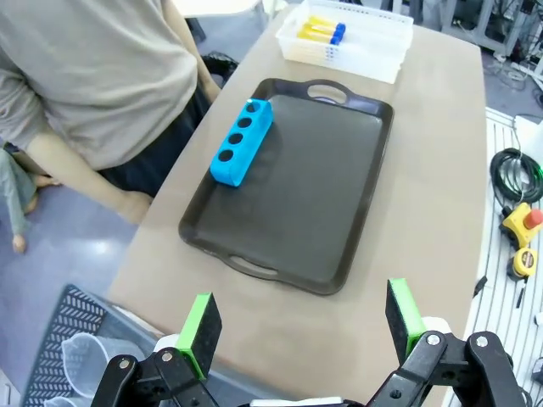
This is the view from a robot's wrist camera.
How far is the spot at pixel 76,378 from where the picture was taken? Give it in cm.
33.3

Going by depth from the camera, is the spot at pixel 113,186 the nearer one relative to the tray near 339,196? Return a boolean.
False

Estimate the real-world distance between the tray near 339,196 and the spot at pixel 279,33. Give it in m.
0.410

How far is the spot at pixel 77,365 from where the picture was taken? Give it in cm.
35.0

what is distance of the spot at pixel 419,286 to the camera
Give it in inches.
17.3

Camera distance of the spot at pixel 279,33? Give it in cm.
63.0

